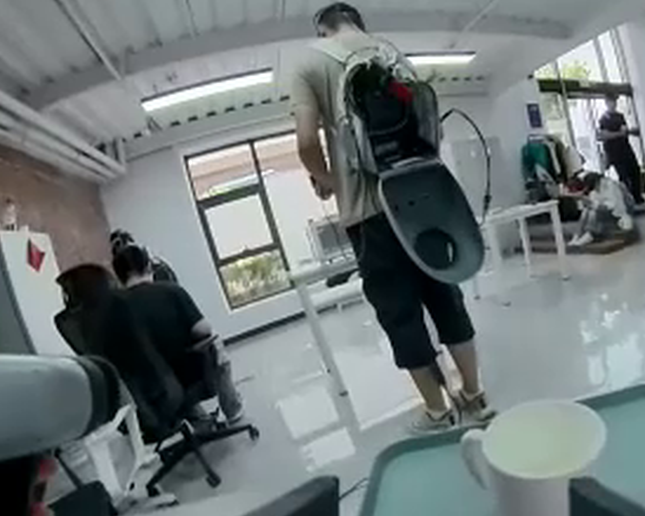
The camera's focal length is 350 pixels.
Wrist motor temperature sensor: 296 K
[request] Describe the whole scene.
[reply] A bright indoor room with a glossy floor, white tables and large windows has several people in it. One person stands in the middle with their back to the camera, while others sit or stand to the left and in the far right background. In the foreground, a pale mug rests on a teal surface.
[request] For my depth test, please say which of the point at (x=589, y=29) and the cup at (x=533, y=474) is the farther object.
[reply] The point at (x=589, y=29).
[request] How far does the camera sit from the person at (x=394, y=279)? Report lengths in m.
[reply] 1.30m.
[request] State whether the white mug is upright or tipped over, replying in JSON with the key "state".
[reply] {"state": "upright"}
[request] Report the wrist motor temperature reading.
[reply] The wrist motor temperature reads 296 K.
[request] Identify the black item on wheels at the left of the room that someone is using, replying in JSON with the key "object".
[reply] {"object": "office chair"}
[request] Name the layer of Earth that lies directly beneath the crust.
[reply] The mantle lies directly beneath Earth's crust.
